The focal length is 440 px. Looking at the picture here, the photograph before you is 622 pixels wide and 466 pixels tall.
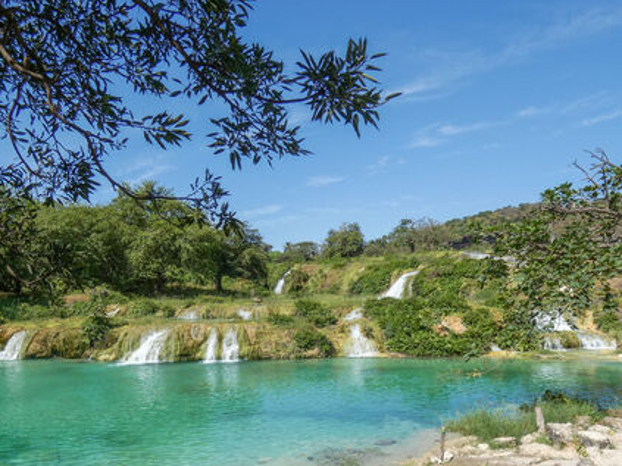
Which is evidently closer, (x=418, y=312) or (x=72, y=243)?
(x=72, y=243)

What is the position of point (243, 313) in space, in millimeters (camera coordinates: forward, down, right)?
(31246, 5835, -4788)

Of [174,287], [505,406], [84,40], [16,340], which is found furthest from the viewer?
[174,287]

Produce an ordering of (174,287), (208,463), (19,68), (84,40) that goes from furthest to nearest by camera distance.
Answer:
(174,287) → (208,463) → (84,40) → (19,68)

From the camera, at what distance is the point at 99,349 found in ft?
86.7

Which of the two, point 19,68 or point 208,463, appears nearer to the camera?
point 19,68

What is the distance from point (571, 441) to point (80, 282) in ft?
32.1

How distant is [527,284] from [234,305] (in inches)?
992

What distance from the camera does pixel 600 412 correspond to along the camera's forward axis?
35.4ft

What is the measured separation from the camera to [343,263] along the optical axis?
48647 millimetres

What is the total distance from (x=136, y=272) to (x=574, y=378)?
37.5 m

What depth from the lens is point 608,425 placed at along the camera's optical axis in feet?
31.6

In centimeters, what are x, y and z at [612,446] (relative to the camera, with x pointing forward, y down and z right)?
(818, 419, 591)

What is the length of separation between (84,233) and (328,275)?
24.3 m

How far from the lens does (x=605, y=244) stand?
34.0 feet

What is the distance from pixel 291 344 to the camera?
87.4 ft

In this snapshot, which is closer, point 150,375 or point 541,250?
point 541,250

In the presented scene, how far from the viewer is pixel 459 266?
1384 inches

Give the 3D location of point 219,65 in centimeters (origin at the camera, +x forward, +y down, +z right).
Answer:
(352, -125, -69)

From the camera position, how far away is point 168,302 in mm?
35491

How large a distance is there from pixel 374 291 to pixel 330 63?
38301 millimetres

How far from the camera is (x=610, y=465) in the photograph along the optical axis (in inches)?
285

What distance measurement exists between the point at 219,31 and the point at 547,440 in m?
10.1
